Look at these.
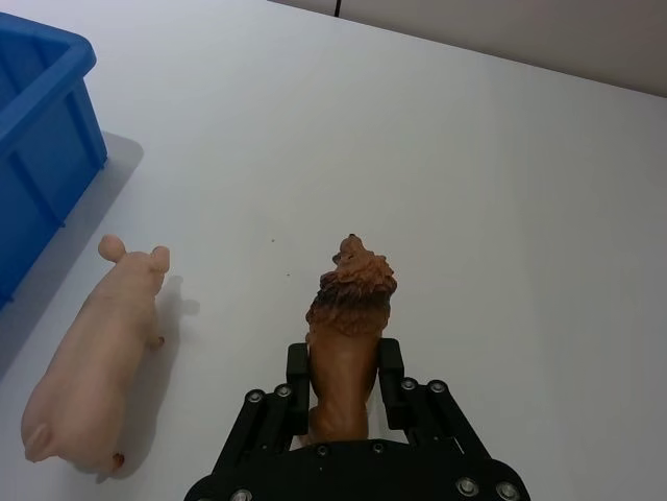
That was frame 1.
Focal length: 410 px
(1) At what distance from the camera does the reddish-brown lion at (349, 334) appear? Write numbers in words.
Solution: One hundred sixty millimetres
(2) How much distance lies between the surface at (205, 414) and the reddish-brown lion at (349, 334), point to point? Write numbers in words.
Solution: Eighty-three millimetres
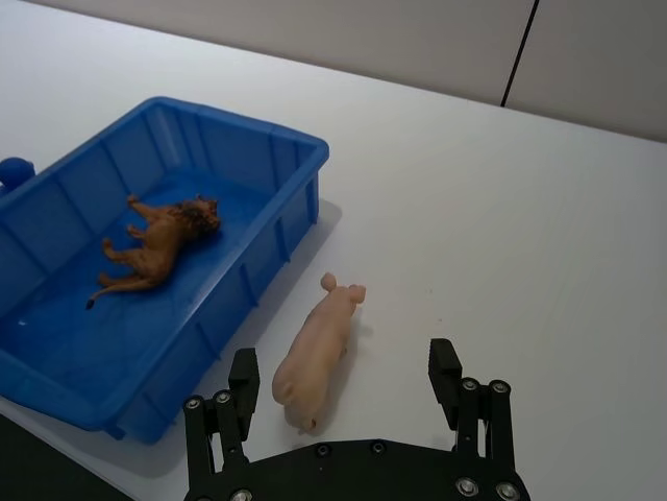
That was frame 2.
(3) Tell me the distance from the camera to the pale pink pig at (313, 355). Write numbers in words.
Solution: Two hundred thirty-five millimetres
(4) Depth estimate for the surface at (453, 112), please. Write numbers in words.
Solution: Four hundred seventy-eight millimetres
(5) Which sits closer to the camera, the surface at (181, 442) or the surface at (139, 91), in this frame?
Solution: The surface at (181, 442)
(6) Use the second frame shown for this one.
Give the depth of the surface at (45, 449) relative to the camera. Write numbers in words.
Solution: Two hundred forty-seven millimetres
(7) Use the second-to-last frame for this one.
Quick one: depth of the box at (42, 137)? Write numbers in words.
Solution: One hundred ninety-five millimetres
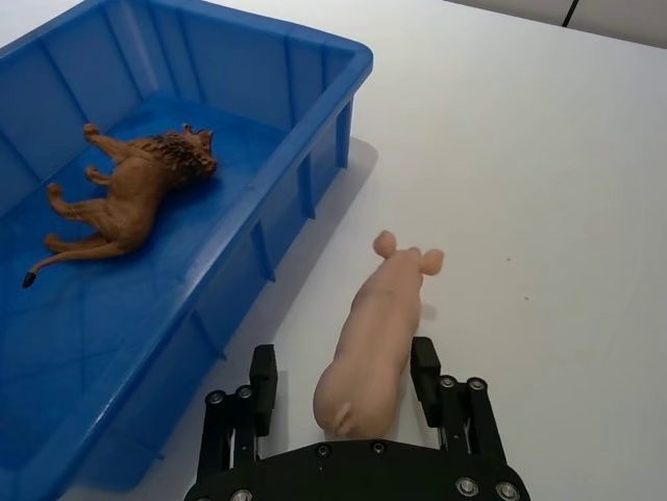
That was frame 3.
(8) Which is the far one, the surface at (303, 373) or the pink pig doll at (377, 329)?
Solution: The surface at (303, 373)
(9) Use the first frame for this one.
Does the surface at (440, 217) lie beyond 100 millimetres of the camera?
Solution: Yes
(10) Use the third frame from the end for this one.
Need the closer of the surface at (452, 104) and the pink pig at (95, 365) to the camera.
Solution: The pink pig at (95, 365)
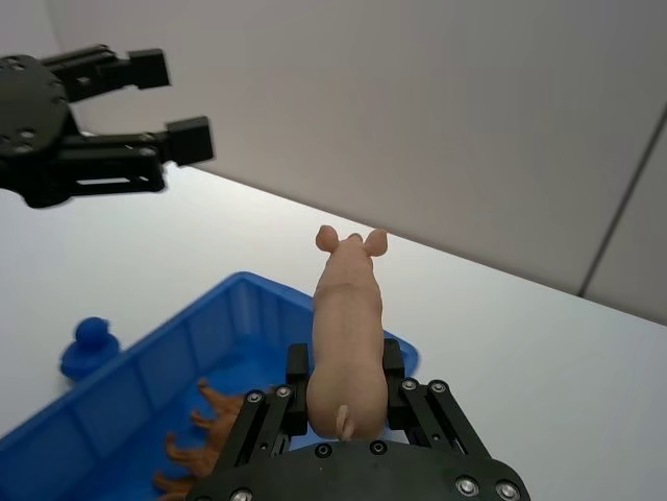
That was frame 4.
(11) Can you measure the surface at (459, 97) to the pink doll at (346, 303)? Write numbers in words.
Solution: Three hundred seventy-one millimetres
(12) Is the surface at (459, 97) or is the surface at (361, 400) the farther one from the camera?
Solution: The surface at (459, 97)
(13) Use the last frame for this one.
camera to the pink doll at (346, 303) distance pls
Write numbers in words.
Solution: One hundred sixty-one millimetres
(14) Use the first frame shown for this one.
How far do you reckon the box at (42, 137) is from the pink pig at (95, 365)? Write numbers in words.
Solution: One hundred twenty millimetres
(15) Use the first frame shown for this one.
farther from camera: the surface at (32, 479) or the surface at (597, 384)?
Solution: The surface at (597, 384)
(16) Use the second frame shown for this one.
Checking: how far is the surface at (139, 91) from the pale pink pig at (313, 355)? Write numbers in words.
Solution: Four hundred eighty-six millimetres
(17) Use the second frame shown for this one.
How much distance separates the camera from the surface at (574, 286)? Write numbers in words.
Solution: Three hundred fifteen millimetres
